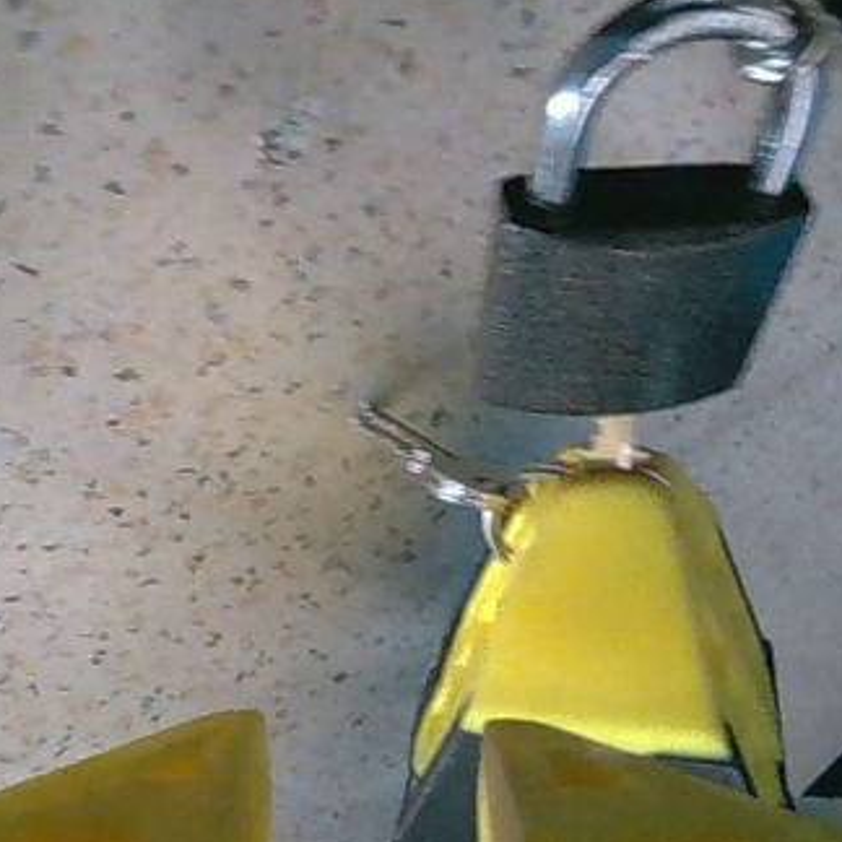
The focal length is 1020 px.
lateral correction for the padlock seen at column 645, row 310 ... right by 1 inch
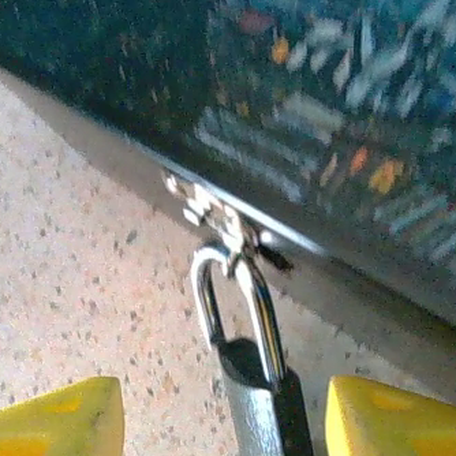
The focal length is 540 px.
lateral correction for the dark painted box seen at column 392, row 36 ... right by 1 inch
